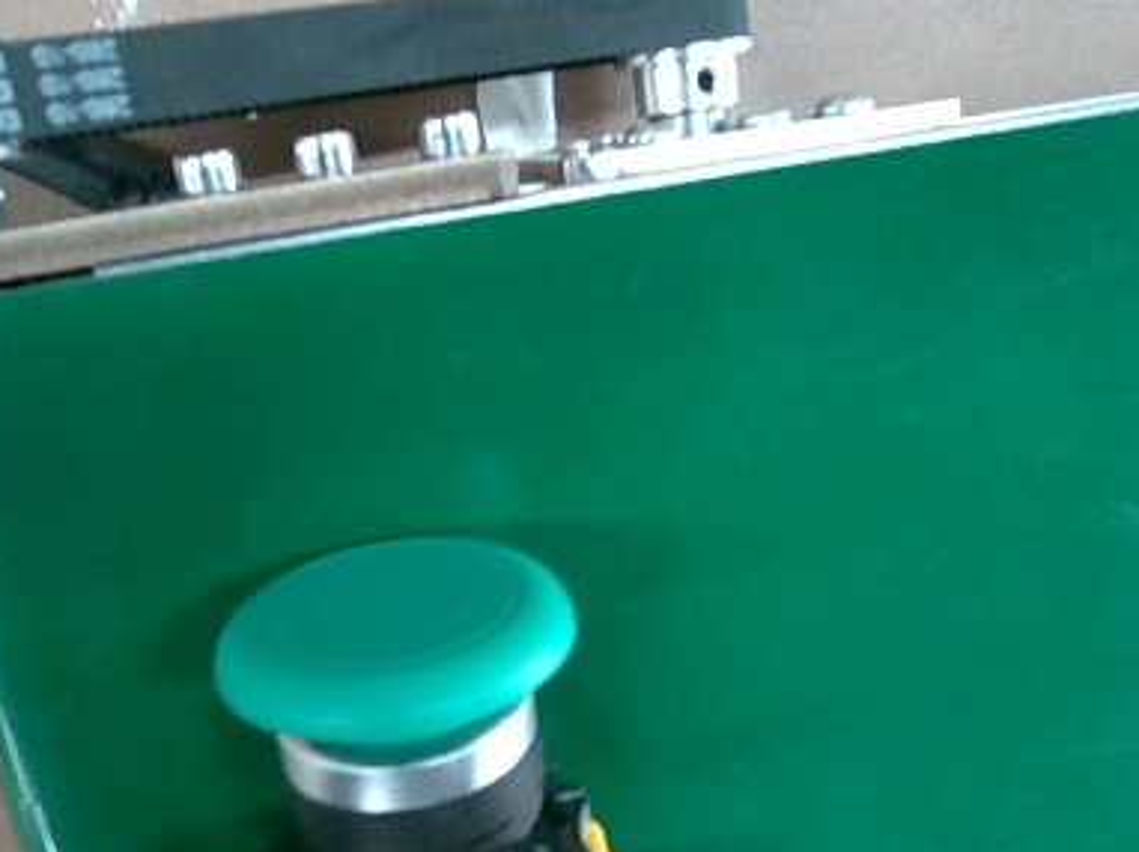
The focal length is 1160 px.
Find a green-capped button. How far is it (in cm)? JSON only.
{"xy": [392, 647], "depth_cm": 13.0}
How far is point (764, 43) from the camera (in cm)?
19.8
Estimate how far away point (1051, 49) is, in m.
0.205
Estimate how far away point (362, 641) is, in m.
0.131
